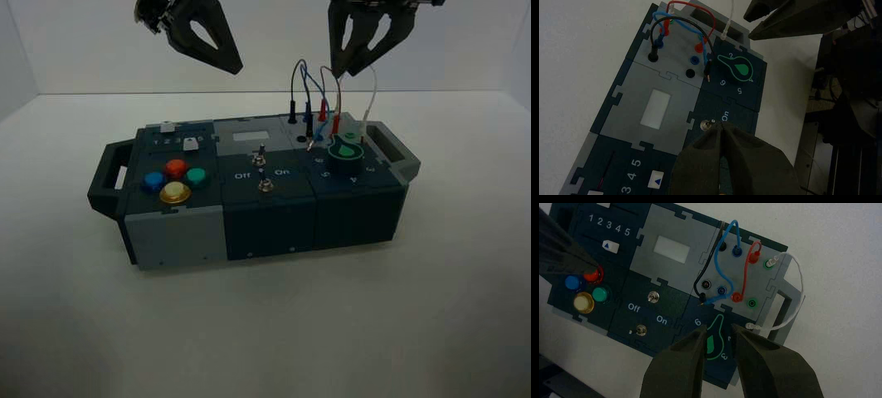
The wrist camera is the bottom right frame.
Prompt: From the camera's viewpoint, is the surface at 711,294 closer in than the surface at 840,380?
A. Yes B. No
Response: A.

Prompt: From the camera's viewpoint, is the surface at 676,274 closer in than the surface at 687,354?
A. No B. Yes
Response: A.

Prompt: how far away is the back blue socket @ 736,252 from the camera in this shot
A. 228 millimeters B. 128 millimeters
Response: A.

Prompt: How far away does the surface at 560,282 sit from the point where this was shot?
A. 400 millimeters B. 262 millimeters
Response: B.

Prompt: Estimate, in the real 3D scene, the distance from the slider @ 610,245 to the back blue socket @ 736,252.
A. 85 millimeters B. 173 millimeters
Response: B.

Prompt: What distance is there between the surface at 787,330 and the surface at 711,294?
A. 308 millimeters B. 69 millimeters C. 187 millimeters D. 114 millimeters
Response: D.

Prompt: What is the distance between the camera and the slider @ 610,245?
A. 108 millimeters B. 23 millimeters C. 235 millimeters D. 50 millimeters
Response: C.

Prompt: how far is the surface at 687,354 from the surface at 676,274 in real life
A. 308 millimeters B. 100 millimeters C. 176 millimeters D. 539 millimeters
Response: C.

